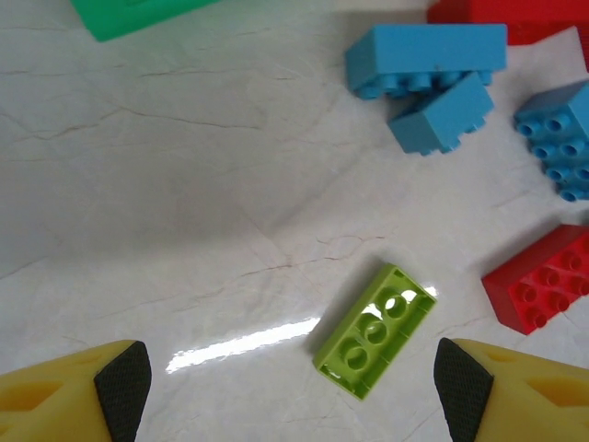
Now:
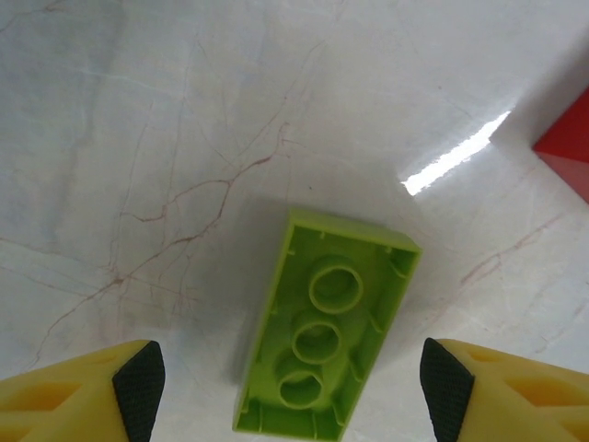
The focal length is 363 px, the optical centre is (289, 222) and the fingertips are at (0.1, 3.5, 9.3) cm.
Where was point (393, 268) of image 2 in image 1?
[421, 306]
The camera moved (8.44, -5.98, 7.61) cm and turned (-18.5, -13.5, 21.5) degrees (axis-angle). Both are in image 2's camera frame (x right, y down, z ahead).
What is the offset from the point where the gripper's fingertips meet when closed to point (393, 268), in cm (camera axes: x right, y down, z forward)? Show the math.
Same point in image 1: (421, 306)
Lens distortion: small
Corrected for the turn = (421, 306) rotated by (18.5, 13.5, -21.5) degrees = (530, 114)
Shift in y = 114 − 268 = -154 px
Pixels from centre = 114 − 222 = -108 px
Depth = (focal length × move down − pixels from centre × move ahead) ÷ shift = (363 × (-5.98) − (-108) × 7.61) ÷ (-154) = (-2170.74 − (-821.88)) ÷ (-154) = -1348.86 ÷ (-154) = 8.8 cm
Right of the camera = (x − centre x) × depth ÷ focal length = (393 − 289) × 8.8 ÷ 363 = 2.5 cm
Down from the camera = (y − centre y) × depth ÷ focal length = (268 − 222) × 8.8 ÷ 363 = 1.1 cm
Offset = (right, down, depth) − fingertips = (2.5, 1.1, 8.8) − (0.1, 3.5, 9.3) = (2.4, -2.4, -0.5) cm
Between the fingers? no
